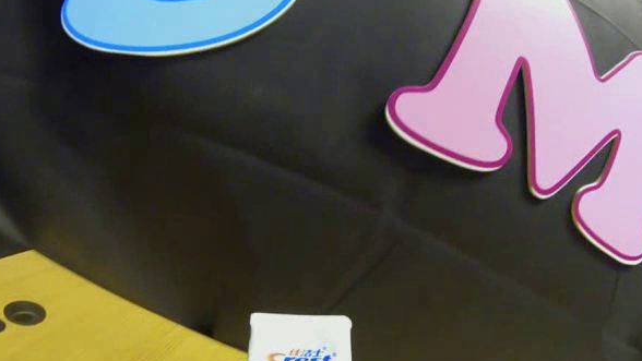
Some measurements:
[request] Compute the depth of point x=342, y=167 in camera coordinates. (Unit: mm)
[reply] 297
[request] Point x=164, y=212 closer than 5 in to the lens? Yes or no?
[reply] No
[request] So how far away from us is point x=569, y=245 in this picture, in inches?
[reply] 11.1
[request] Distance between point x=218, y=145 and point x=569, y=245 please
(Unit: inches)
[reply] 13.8
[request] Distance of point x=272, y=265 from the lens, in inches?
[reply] 12.6
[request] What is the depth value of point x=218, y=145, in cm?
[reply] 30.6
